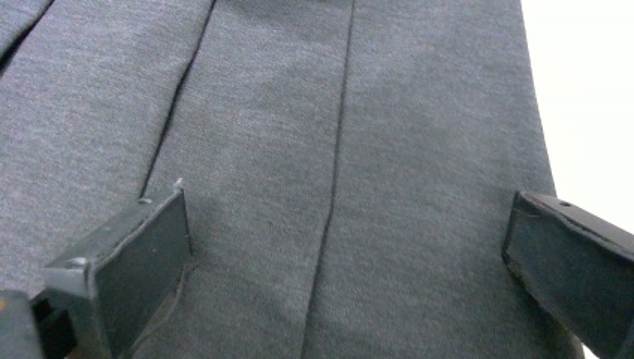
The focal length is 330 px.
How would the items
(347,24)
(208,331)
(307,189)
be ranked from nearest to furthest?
(208,331) < (307,189) < (347,24)

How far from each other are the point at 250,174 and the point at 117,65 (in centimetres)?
9.7

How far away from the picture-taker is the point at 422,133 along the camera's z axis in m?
0.144

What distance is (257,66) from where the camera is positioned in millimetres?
164

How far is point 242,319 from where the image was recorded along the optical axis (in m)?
0.097

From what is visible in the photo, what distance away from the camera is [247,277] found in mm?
106

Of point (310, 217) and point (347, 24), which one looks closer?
point (310, 217)

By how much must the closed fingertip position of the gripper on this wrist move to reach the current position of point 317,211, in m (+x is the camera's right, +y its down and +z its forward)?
(-0.008, 0.006, 0.010)

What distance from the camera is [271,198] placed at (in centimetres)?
12.5

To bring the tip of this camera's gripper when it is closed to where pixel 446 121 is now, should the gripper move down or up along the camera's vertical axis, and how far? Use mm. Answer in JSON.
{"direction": "up", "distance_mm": 33}

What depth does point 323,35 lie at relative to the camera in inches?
6.78

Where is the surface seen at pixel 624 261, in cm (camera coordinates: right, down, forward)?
(6.2, 1.7, 6.5)

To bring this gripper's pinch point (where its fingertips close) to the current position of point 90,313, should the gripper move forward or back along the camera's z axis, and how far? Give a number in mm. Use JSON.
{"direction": "back", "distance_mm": 52}

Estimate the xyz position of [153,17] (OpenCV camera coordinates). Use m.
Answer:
(-0.087, -0.086, 0.172)

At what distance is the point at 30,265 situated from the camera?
107 millimetres

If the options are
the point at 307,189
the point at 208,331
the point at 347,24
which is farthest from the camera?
the point at 347,24

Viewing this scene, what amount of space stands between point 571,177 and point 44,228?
21.3 cm

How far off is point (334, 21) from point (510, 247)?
0.458 feet

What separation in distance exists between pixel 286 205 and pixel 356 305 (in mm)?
44

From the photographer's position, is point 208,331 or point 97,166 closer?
point 208,331

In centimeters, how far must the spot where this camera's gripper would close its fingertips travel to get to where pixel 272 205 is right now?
2.7

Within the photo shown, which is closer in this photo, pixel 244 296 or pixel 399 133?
pixel 244 296

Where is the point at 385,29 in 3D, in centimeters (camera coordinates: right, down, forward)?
(3.7, -8.1, 17.4)

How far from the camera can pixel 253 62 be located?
0.542 ft

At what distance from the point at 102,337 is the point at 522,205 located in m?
0.107

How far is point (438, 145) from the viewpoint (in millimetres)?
140

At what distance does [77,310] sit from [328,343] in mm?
64
